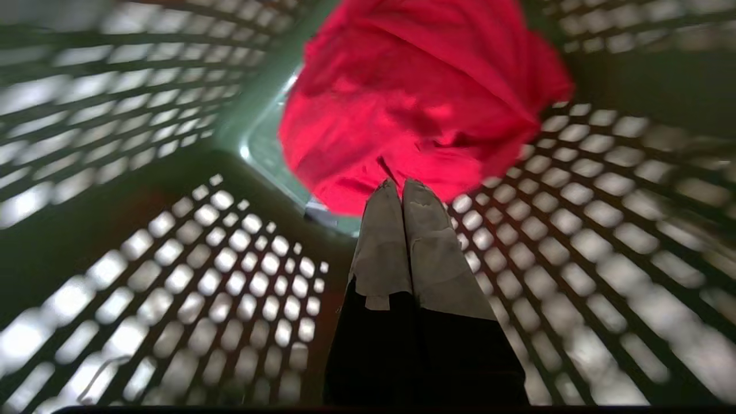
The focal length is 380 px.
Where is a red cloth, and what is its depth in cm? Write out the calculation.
Location: (430, 79)
Opposite edges: (286, 107), (544, 107)
Size in pixels = 544 − 286 = 258 px
Physical size ≈ 23.8 cm
Distance from the camera = focal length × physical size / size in pixels = 380 × 23.8 / 258 = 35.1 cm
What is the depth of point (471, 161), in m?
0.35
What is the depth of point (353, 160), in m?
0.34
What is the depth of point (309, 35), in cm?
34.9
